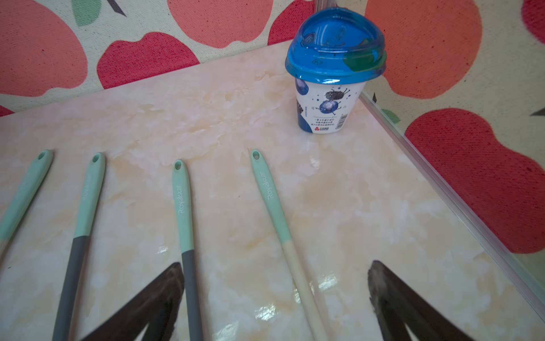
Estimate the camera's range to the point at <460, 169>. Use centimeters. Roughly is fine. 27 cm
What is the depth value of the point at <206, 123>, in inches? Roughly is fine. 11 in
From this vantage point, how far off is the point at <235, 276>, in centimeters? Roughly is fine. 19 cm
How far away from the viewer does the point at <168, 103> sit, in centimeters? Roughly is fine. 32 cm
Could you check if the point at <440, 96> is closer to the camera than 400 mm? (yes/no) yes
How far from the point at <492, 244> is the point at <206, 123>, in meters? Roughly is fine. 0.36 m
